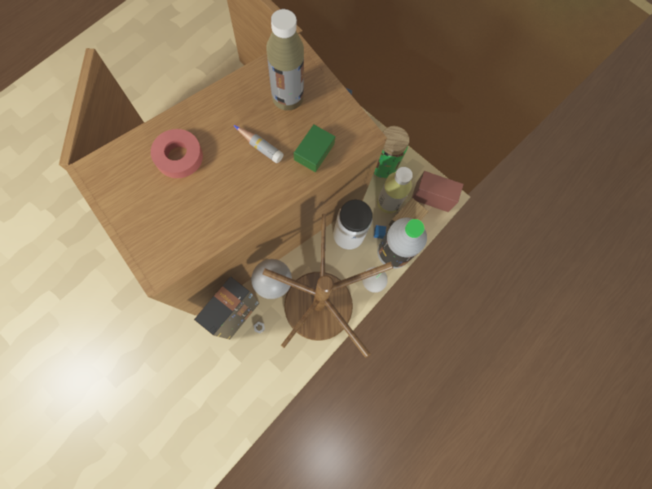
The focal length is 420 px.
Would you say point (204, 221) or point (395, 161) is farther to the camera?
point (395, 161)

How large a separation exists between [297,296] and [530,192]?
4.397 feet

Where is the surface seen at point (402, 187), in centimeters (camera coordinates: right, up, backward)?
(14.1, 10.6, -77.9)

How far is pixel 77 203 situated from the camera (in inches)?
33.92

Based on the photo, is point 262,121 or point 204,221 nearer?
point 204,221

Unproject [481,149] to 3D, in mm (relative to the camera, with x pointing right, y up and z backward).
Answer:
(454, 278, -1230)

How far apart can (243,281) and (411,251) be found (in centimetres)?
32.7

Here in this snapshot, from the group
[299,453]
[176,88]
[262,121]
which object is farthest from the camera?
[299,453]

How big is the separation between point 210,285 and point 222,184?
181mm

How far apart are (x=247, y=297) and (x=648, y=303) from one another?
170.7 centimetres

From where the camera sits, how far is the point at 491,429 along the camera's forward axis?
1.503 metres

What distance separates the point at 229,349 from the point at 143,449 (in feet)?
0.737

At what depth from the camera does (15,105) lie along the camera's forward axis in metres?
0.910

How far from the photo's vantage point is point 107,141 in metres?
0.722

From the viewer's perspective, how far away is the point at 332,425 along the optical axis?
147.7 cm

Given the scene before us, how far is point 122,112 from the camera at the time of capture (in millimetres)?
770

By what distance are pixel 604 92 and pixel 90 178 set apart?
7.030ft

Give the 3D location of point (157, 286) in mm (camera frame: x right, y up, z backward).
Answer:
(-228, -57, -571)

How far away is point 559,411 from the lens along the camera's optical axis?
5.023ft

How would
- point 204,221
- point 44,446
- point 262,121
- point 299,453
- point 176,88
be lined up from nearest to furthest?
point 204,221, point 262,121, point 44,446, point 176,88, point 299,453

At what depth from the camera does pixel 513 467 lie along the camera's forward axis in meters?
1.474

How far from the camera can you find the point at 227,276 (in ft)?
2.355

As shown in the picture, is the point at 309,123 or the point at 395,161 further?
the point at 395,161
